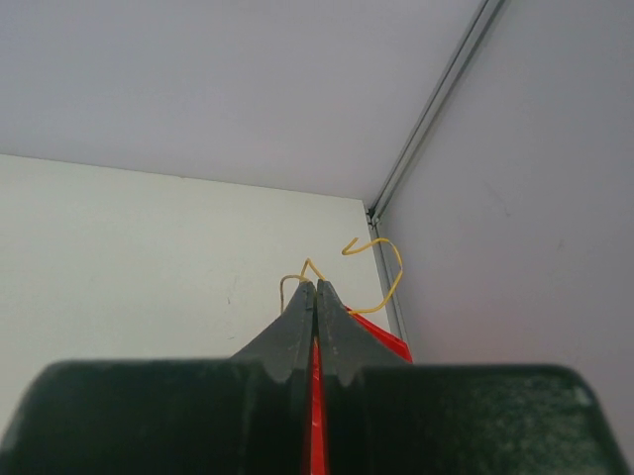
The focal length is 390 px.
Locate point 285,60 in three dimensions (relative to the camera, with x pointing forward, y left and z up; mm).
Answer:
(635, 54, 301)

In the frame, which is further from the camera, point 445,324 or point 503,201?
point 445,324

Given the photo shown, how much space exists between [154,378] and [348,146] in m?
0.783

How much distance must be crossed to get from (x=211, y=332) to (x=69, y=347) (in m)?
0.197

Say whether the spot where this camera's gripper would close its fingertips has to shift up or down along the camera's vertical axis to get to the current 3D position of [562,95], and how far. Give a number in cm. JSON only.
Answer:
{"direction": "up", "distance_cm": 19.4}

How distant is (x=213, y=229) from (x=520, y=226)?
0.525 metres

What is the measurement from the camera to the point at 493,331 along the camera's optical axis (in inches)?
20.86

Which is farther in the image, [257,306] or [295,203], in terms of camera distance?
[295,203]

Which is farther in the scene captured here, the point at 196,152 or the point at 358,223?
the point at 358,223

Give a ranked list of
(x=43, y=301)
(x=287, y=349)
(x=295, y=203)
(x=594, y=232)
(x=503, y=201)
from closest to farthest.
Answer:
(x=287, y=349), (x=594, y=232), (x=503, y=201), (x=43, y=301), (x=295, y=203)

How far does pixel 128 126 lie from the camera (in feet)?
2.302

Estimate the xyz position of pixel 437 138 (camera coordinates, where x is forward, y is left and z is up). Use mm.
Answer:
(718, -222, 195)

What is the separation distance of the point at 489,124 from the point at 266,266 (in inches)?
17.50

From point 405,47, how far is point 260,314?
0.507 metres

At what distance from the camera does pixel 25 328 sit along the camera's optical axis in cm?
54.5

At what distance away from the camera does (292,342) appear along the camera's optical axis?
8.7 cm

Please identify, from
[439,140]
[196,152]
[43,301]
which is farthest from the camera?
[196,152]

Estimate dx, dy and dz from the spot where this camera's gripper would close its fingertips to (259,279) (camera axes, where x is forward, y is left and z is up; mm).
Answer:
(552, 106, -49)

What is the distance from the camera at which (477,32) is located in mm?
605

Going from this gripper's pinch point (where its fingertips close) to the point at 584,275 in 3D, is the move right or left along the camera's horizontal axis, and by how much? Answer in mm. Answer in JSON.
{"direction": "right", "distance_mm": 286}

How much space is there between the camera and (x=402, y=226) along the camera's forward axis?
820 mm

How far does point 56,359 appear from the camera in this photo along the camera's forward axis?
53.1 centimetres

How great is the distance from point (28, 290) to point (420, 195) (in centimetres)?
68.5

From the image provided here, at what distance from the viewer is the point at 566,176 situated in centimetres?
44.3

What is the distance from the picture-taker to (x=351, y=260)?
789 mm

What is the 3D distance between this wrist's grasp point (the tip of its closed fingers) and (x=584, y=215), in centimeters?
39.6

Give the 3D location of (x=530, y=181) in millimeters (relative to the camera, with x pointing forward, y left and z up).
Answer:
(494, -273, 79)
